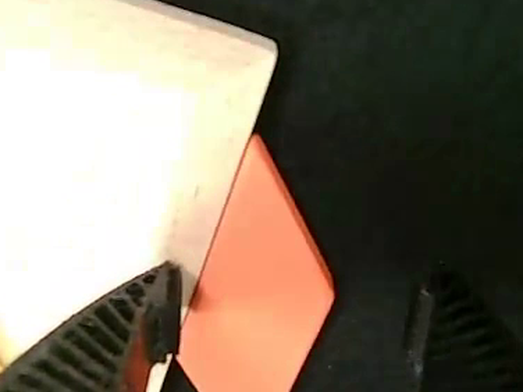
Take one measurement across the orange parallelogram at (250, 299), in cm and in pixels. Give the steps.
Real size ≈ 2.6 cm
Opposite edges: (199, 281), (322, 325)
Size in the image = sqrt((322 - 199)^2 + (325 - 281)^2) = 131 px
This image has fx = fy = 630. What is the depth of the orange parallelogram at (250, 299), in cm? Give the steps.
Depth = focal length * real size / size in the image = 630 * 2.6 / 131 = 12.5 cm
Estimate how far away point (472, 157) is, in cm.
11.0
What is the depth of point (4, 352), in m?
0.137
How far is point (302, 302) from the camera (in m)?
0.124
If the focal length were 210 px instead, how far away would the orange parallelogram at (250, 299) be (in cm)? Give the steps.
Depth = focal length * real size / size in the image = 210 * 2.6 / 131 = 4.2 cm
